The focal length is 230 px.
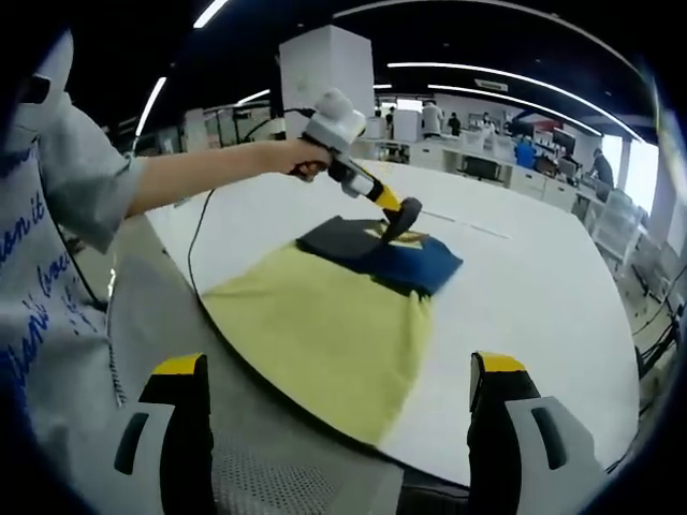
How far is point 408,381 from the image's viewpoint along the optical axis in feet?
0.748

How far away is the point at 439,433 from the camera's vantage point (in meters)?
0.171

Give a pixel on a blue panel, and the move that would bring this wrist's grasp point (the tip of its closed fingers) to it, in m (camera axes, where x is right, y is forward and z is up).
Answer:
(424, 266), offset (0.145, 0.270, 0.040)

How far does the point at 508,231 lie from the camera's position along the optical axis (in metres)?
0.518

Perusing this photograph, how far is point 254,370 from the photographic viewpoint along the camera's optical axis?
0.255 meters

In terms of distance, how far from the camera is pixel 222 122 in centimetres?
510.5

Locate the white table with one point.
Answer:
[537,290]

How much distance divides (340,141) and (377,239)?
10.72 inches

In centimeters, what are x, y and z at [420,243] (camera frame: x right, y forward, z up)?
(17.7, 47.6, 3.3)

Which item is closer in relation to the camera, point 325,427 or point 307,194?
point 325,427

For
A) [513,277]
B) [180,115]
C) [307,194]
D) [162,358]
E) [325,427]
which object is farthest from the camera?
[180,115]

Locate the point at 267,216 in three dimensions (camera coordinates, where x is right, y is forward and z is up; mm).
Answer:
(-217, 658, 127)

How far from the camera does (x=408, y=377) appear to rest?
23.3 centimetres

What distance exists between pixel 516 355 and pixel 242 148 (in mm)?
476

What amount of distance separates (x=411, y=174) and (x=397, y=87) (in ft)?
21.259

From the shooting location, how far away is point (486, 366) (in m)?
0.080

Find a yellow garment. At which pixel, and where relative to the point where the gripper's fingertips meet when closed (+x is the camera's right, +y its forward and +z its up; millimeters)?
(322, 328), offset (-35, 181, -44)

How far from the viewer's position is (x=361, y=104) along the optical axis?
280.0 centimetres

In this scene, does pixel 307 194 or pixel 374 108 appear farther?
pixel 374 108

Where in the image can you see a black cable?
(189, 264)

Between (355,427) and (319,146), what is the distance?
33.7cm
